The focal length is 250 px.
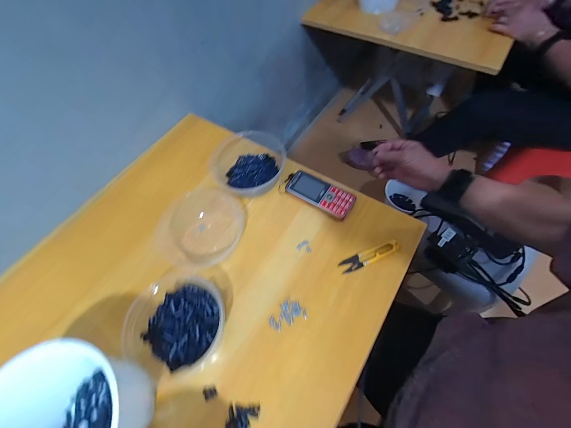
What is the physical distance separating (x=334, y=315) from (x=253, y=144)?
37.9 centimetres

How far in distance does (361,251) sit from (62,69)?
87.0 centimetres

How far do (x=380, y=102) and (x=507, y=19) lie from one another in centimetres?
64.2

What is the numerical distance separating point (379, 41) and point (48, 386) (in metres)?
1.047

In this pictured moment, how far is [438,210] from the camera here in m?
0.456

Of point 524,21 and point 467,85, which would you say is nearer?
point 524,21

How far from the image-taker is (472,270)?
1.880ft

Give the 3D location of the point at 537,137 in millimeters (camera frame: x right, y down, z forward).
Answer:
(732, -224, 718)

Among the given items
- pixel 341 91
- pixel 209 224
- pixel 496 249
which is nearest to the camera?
pixel 209 224

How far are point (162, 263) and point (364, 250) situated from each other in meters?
0.351

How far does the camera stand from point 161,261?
1.413 feet

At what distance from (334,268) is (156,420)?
32.5 centimetres

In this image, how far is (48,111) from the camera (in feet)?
2.078

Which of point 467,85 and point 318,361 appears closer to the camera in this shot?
point 318,361

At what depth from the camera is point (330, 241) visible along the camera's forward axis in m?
0.433

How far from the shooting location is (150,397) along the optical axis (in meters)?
0.337

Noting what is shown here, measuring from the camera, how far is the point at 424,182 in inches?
19.01

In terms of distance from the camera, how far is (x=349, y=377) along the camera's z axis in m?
0.351

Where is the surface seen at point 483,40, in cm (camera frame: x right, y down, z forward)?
(57.6, -50.4, 71.9)

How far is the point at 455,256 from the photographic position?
1.822 feet

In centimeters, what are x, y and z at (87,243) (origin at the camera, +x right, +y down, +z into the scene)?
(-31.9, 4.7, 39.8)

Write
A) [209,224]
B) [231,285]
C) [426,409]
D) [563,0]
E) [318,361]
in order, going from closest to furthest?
[426,409] → [318,361] → [231,285] → [209,224] → [563,0]
